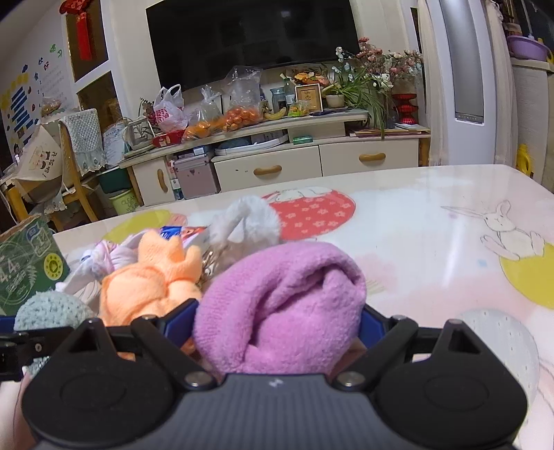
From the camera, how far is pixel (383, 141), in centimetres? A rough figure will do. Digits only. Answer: 104
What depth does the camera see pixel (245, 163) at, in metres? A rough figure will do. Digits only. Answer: 1.13
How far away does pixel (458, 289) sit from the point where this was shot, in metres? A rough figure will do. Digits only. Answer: 0.15
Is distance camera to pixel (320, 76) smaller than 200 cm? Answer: yes
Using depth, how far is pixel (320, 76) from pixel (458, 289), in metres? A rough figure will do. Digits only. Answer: 1.31
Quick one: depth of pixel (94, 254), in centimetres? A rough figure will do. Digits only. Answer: 17
